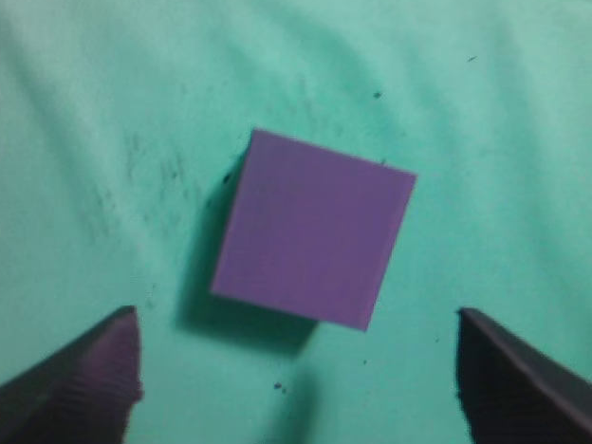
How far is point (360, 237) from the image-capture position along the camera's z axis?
0.494 feet

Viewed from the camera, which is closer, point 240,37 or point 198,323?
point 240,37

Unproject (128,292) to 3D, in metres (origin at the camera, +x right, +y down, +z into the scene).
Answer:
(-0.073, 0.031, 0.205)

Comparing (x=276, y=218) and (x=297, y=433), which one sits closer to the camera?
(x=276, y=218)

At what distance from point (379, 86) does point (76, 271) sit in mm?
152

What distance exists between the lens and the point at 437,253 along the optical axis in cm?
20.7

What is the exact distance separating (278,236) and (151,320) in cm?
9.1

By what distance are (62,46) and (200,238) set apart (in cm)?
9.6

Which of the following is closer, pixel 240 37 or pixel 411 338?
pixel 240 37

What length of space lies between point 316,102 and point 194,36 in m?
0.056

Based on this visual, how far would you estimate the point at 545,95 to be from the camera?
197 mm

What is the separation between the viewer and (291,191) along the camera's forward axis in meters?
0.147

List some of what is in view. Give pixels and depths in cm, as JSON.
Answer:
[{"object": "cube block", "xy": [315, 227], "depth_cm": 14.9}]

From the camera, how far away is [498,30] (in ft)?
0.628

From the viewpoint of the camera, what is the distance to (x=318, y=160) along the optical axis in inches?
5.75

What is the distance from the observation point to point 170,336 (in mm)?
209

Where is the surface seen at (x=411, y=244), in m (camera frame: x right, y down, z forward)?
(0.051, 0.010, 0.206)

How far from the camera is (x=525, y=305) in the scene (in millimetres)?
213
